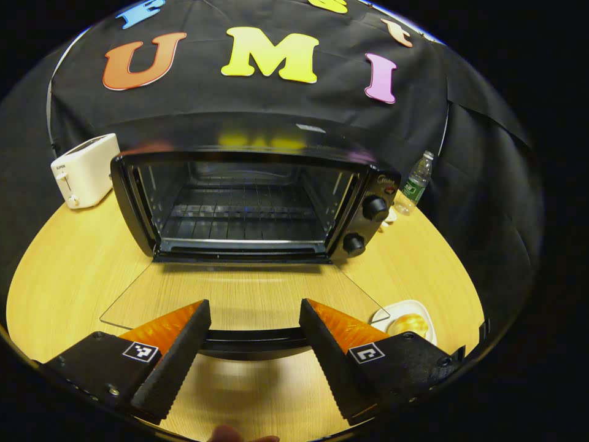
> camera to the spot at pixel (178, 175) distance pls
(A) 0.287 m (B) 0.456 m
A
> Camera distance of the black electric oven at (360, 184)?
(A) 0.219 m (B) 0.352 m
A
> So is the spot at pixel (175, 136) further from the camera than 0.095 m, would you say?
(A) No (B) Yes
B
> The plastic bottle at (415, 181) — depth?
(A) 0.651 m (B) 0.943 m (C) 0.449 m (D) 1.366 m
C
